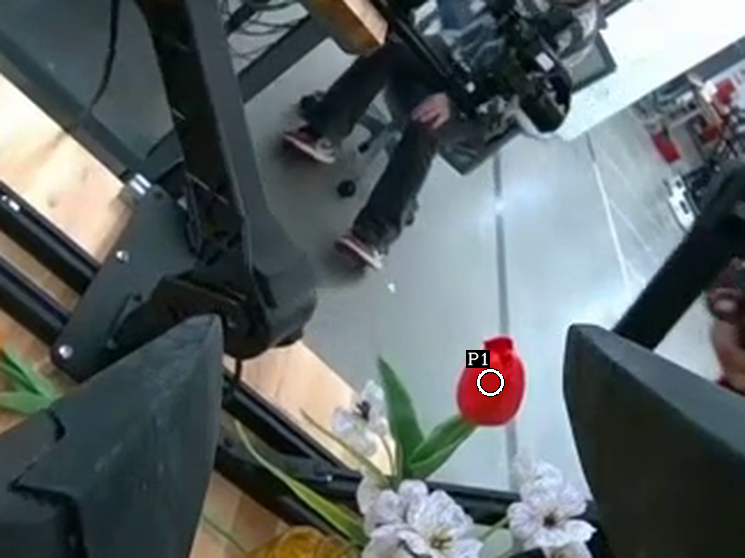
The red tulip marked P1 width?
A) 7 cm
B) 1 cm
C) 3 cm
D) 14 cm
C
